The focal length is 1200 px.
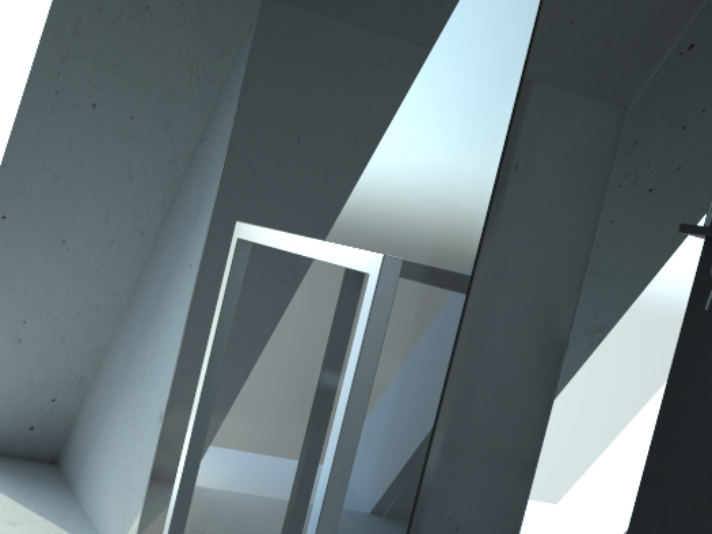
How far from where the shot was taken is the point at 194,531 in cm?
237

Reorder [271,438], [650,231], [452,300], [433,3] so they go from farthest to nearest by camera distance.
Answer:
[650,231] → [271,438] → [433,3] → [452,300]

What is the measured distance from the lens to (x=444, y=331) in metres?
1.64

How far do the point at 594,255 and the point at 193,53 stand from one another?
1.13 meters

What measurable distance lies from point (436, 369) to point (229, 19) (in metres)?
1.37

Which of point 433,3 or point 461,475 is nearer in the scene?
point 433,3

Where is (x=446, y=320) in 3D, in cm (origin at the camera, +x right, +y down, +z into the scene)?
(12, 7, 164)

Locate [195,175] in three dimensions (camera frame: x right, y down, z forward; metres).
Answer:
(-0.39, -0.22, 2.90)

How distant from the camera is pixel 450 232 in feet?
5.53

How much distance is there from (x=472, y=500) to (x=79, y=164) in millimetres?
1303

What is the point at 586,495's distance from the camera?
2.93 metres

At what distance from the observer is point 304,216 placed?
2197 millimetres

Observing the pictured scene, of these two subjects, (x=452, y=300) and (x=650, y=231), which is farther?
(x=650, y=231)

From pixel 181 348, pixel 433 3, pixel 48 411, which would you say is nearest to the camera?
pixel 433 3

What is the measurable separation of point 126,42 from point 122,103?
165 mm

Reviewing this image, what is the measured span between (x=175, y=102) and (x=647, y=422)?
132cm

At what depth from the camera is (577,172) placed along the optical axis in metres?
3.09

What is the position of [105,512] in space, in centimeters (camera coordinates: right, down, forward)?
(-64, 63, 302)

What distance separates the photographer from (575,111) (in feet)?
10.1

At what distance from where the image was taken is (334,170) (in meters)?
2.12

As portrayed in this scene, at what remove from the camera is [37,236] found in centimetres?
305

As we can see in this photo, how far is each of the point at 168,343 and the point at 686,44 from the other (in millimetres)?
1424

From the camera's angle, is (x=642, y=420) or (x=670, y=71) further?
(x=670, y=71)
